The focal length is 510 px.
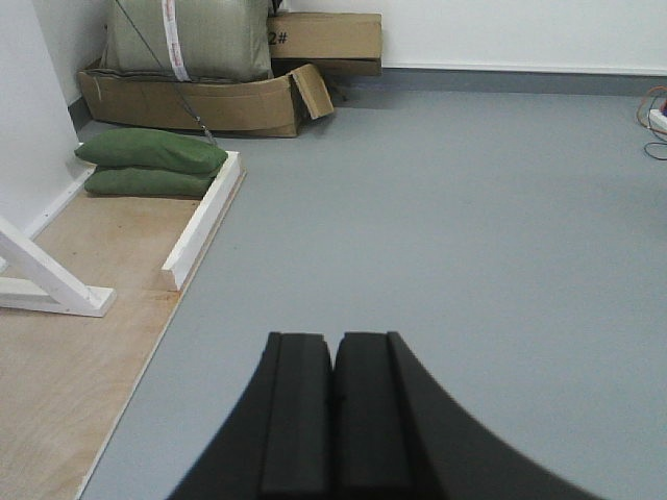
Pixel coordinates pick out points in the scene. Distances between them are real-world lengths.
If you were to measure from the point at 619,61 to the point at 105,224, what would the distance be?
2285 mm

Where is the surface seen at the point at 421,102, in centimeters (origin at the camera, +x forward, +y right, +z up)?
(245.6, 42.2, 62.1)

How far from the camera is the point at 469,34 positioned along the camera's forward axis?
7.831 ft

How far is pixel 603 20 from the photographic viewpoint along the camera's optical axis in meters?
2.273

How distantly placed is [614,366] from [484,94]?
1.641m

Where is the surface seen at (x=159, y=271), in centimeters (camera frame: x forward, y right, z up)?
(148.9, -49.5, -11.0)

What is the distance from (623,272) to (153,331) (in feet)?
4.242

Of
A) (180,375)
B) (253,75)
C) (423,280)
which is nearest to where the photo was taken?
(180,375)

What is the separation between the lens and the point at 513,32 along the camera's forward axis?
2.354 m

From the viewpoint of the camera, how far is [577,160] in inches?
78.14

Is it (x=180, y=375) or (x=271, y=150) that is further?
(x=271, y=150)

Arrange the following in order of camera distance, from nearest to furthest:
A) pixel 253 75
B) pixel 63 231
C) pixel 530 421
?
pixel 530 421, pixel 63 231, pixel 253 75

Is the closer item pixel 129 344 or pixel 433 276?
pixel 129 344

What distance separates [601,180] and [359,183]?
872 millimetres

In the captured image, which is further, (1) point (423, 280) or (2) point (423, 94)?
(2) point (423, 94)

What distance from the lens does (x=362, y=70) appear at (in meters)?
2.270

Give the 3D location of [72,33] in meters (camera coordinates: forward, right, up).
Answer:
(2.157, -1.076, 0.827)

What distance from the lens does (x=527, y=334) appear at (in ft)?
4.246

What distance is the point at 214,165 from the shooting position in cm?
173.9

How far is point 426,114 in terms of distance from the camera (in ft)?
7.708

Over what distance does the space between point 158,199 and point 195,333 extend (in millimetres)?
651

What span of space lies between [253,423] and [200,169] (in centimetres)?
168.6

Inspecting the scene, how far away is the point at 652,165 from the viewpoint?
1953 millimetres
